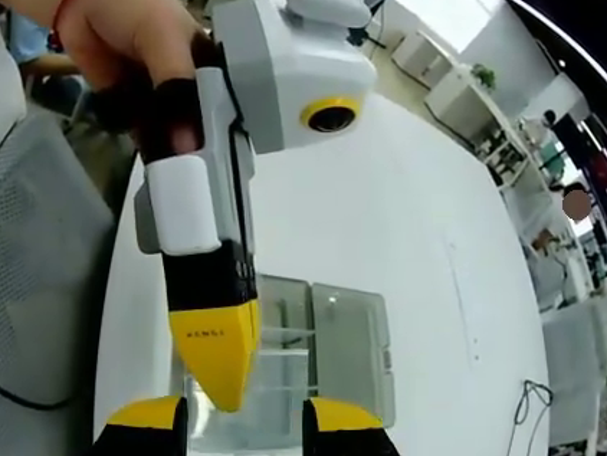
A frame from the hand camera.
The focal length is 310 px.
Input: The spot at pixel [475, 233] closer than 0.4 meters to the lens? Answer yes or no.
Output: No
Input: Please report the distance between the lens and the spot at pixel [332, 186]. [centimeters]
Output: The camera is 47.1 centimeters from the spot at pixel [332, 186].
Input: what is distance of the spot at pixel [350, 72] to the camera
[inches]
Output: About 4.3 inches from the camera.
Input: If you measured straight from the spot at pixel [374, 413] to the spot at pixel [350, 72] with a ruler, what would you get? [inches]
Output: Somewhere around 12.8 inches.
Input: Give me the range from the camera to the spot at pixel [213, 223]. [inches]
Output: It's roughly 3.6 inches from the lens.
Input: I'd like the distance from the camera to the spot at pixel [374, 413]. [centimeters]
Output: I'd estimate 29.0 centimeters.
